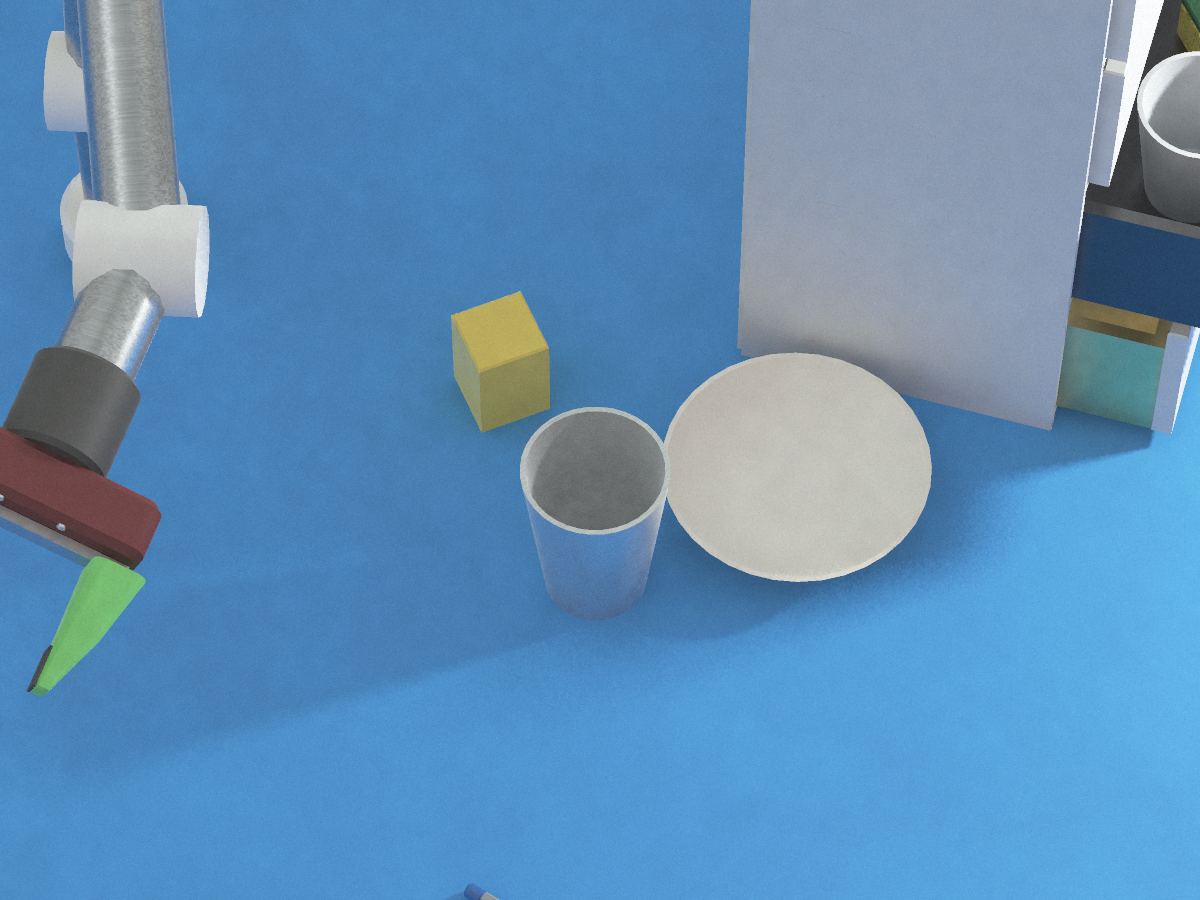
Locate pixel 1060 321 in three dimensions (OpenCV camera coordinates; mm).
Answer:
(260, -73, 2792)

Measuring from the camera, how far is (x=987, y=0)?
8.428 feet

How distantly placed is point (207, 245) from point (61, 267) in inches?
16.40

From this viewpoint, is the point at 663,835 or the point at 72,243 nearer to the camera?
the point at 663,835

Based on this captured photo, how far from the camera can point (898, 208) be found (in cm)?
274.6

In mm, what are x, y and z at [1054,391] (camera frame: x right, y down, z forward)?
(263, -34, 2852)

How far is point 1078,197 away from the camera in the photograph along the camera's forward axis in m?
2.69

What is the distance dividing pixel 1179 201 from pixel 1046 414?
15.9 centimetres

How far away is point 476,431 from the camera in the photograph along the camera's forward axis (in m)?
2.89

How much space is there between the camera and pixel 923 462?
2.84 meters

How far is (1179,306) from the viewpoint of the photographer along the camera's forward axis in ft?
9.09

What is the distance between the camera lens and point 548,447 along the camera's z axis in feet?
9.07

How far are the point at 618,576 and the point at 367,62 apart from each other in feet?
1.42

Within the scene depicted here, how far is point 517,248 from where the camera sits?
2.96 metres

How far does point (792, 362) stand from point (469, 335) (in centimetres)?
19.1

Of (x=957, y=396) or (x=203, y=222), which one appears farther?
(x=957, y=396)
